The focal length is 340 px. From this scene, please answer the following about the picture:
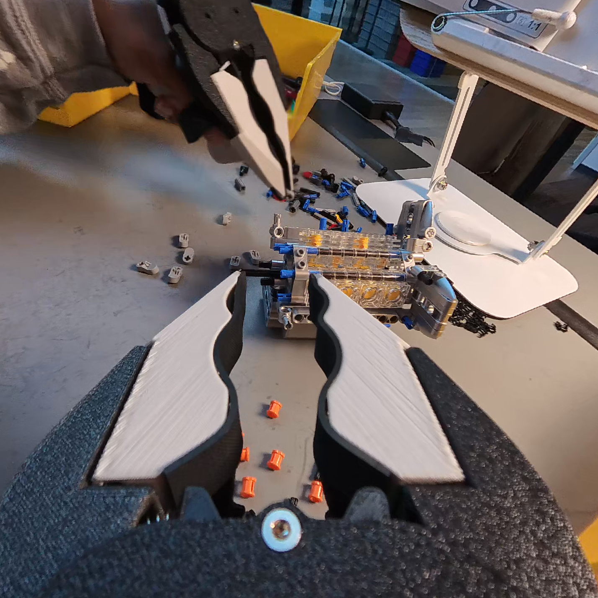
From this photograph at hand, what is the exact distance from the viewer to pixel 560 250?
429 mm

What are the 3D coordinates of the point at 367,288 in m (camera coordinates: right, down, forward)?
(0.040, -0.005, 0.206)

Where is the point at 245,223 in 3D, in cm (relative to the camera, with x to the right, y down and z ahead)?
(-5.3, -7.1, 32.6)

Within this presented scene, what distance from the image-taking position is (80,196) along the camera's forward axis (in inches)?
11.76

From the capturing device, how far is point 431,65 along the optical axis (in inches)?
175.47

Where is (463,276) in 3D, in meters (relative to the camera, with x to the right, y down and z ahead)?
(0.157, -0.019, 0.338)

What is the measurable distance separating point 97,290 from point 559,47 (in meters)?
0.367

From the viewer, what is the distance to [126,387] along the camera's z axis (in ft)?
0.258

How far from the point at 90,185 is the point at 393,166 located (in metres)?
0.386

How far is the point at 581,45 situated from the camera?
24.9cm

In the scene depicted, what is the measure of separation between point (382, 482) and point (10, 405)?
19.9 centimetres

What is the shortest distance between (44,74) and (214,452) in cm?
33.1

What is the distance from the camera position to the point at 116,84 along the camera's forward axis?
28.8 centimetres

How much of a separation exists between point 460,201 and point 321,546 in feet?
1.570

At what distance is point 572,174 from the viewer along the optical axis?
10.061 feet

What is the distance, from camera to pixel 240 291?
0.124 metres

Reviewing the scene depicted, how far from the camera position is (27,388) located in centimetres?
17.5
